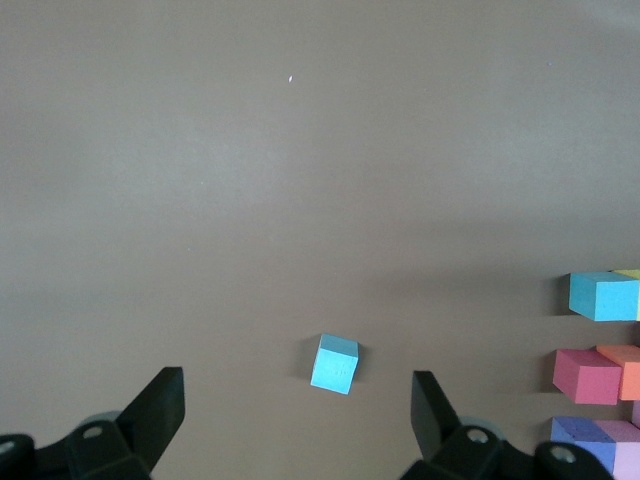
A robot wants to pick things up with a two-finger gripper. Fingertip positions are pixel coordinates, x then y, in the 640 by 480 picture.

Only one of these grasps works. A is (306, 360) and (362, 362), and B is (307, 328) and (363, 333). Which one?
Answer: A

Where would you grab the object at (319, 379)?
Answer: [[309, 355], [358, 368]]

